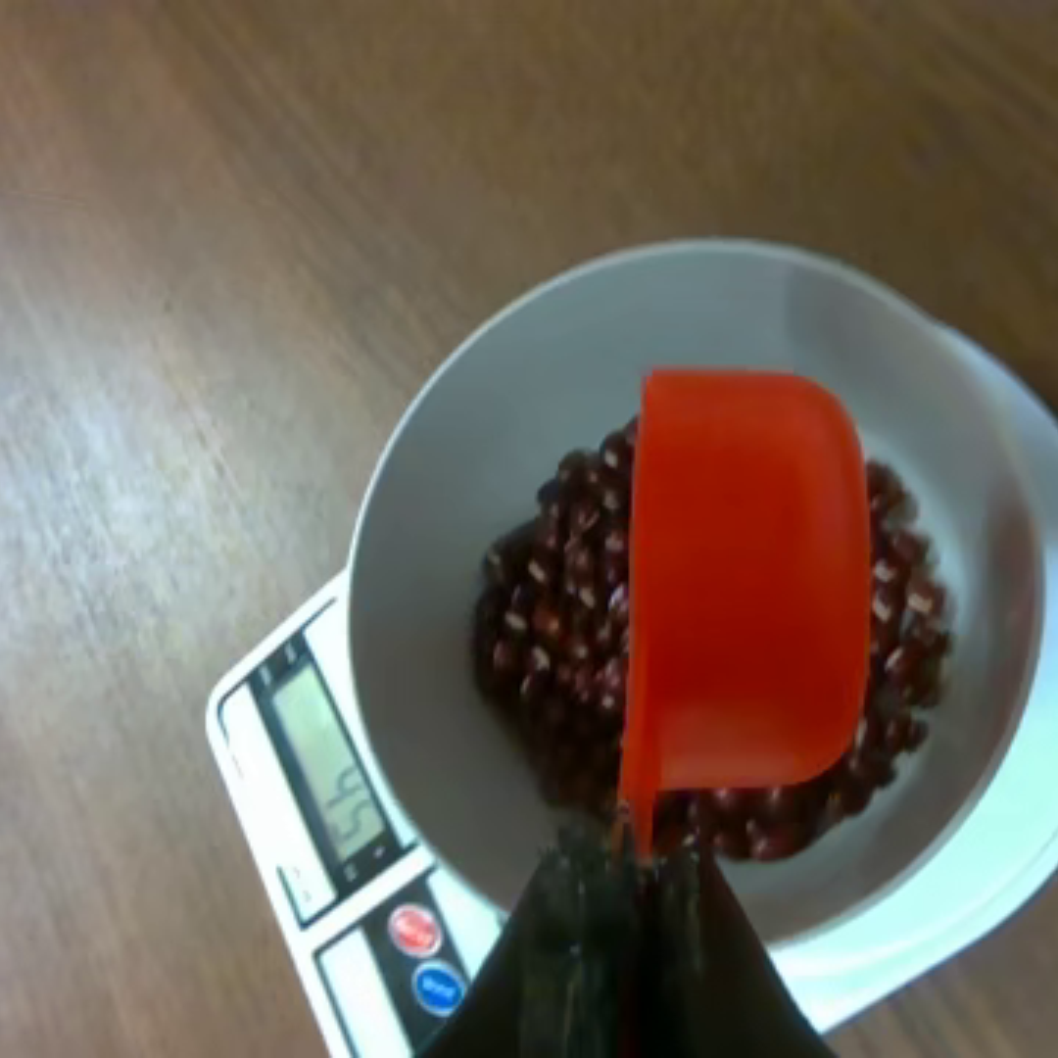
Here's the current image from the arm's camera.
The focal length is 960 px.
The orange plastic scoop is roughly 1 inch across.
Along its longest axis, the orange plastic scoop measures 2 inches.
The scale has a depth from the camera of 9 inches.
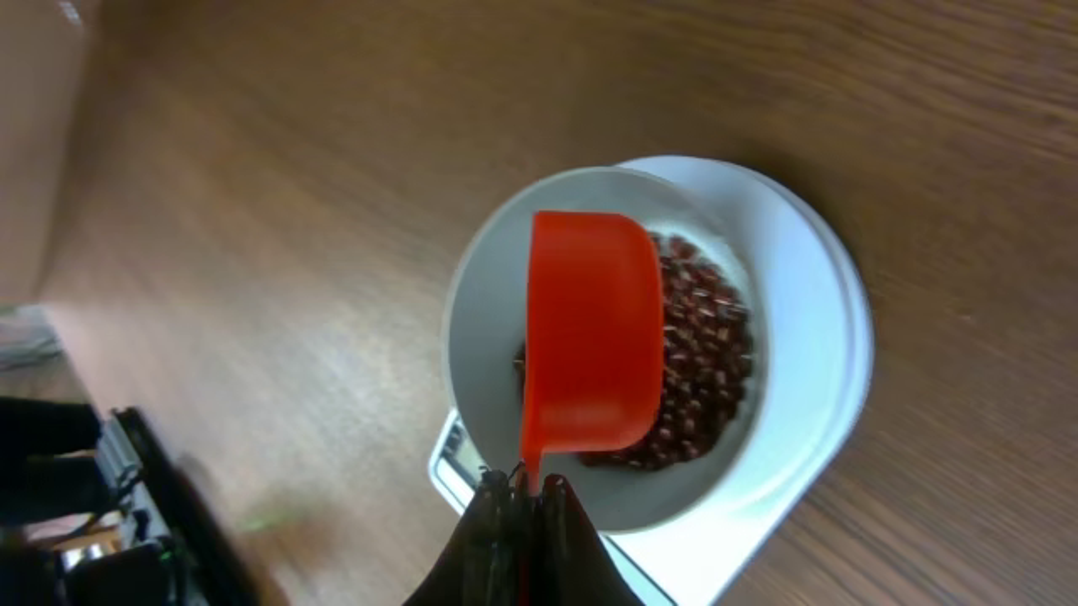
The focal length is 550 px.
The bowl has a depth from the camera of 7 inches.
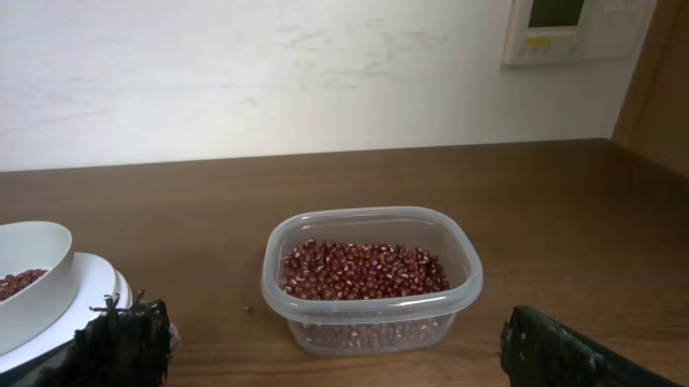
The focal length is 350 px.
The bowl seen at 360,327 has a depth from the camera of 10 inches.
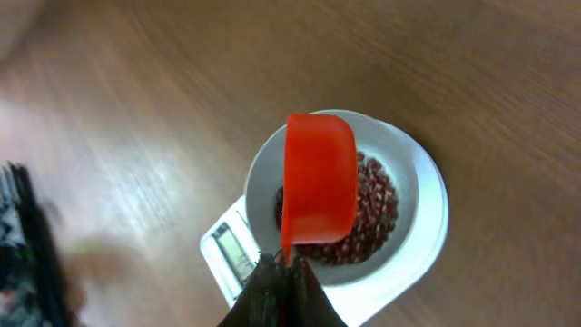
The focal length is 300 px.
The scale has a depth from the camera of 9 inches.
